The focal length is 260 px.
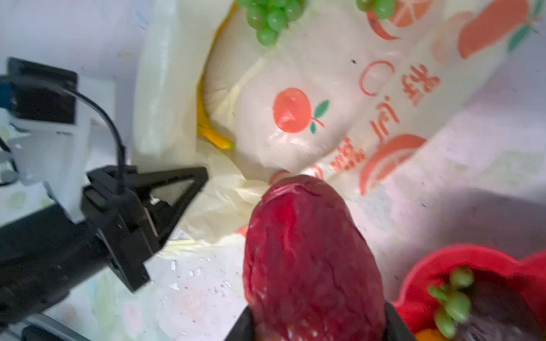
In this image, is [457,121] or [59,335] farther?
[59,335]

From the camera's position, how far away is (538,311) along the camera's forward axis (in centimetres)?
18.6

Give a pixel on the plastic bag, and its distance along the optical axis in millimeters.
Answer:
(319, 56), 256 millimeters

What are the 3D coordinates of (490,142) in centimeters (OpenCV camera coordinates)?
(18.8, -2.2, 19.9)

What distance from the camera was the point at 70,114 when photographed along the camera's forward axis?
0.590 feet

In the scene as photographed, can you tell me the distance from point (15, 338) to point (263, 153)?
0.495 metres

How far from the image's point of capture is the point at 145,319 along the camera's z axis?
37.1 cm

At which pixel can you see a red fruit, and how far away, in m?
(311, 254), 0.079 m

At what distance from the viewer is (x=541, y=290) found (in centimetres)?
17.9

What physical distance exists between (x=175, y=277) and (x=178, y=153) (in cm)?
17.4

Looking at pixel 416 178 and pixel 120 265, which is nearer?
pixel 120 265

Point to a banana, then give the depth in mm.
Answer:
(214, 134), 299 mm

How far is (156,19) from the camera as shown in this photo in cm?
20.5

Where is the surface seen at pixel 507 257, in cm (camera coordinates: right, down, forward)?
(16.2, 5.6, 15.9)

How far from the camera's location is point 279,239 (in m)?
0.085

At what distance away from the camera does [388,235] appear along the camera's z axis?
0.782ft

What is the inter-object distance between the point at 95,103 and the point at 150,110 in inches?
1.83

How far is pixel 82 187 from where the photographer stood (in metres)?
0.195

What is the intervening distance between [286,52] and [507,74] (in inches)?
8.00

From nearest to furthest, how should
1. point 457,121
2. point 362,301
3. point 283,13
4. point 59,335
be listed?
point 362,301 < point 457,121 < point 283,13 < point 59,335
